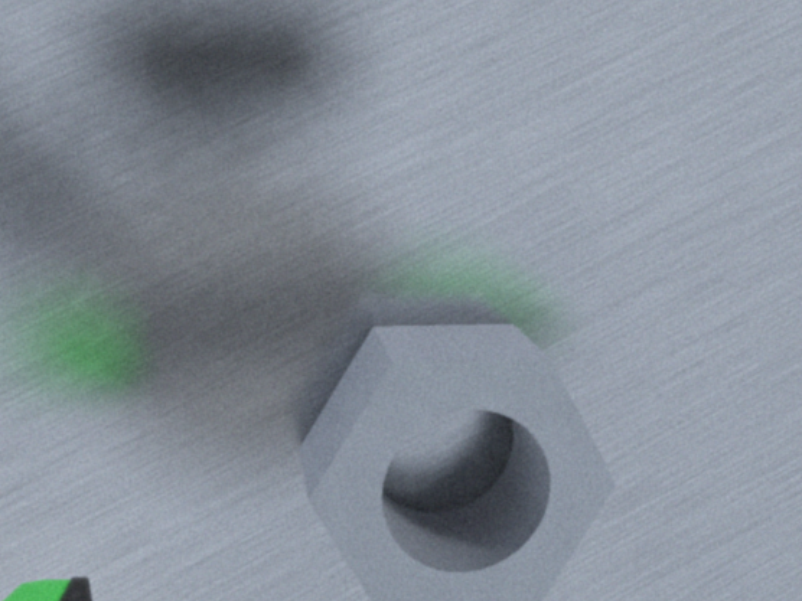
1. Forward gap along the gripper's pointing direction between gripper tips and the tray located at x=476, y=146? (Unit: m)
About 0.047 metres
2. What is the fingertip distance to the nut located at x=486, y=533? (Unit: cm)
About 3.4 centimetres
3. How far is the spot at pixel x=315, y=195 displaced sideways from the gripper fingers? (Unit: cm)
1.7 centimetres left
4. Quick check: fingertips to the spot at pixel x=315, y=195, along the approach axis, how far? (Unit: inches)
About 1.7 inches
